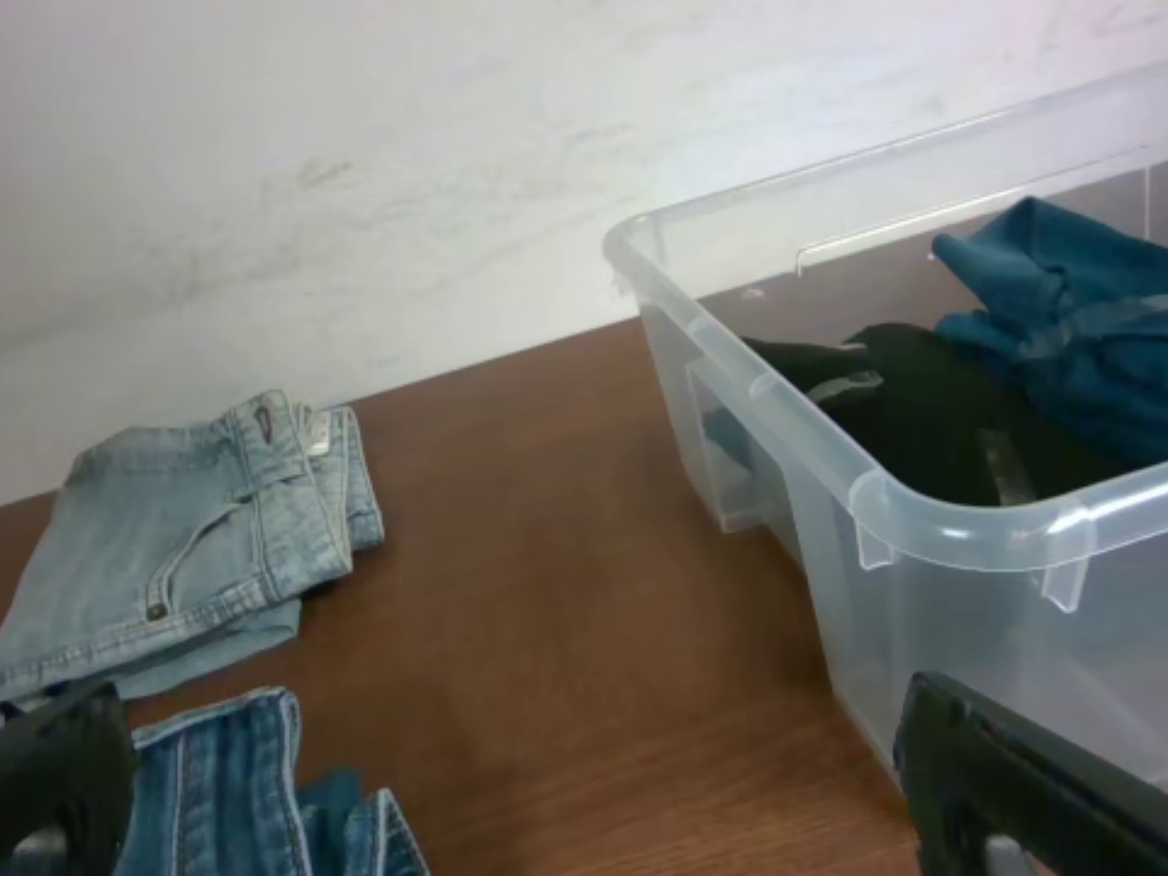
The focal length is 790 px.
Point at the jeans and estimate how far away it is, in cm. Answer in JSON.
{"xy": [217, 512], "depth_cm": 47.3}
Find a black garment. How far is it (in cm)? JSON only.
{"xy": [947, 427], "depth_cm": 29.6}
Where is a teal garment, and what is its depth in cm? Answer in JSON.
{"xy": [1127, 332], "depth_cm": 30.1}
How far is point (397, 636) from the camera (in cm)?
38.0
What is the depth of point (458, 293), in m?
0.610
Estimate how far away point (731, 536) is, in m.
0.382
